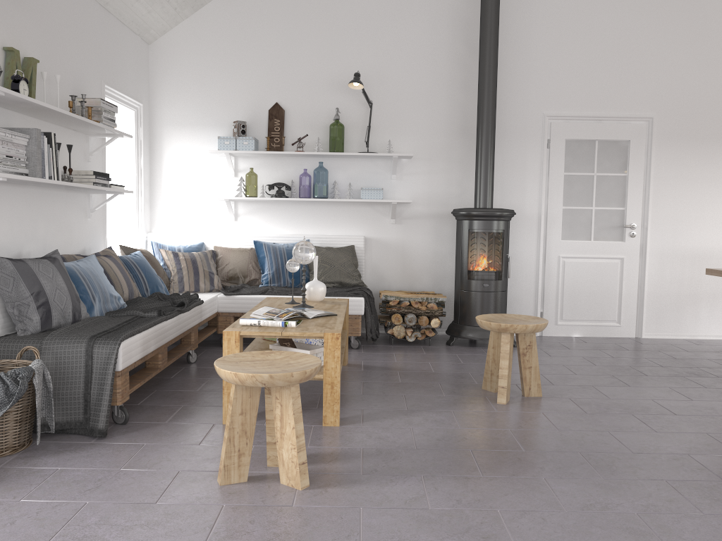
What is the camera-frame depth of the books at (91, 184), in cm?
425.9
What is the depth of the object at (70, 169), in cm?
401.0
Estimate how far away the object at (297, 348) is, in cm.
342.5
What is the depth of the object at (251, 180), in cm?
567.9
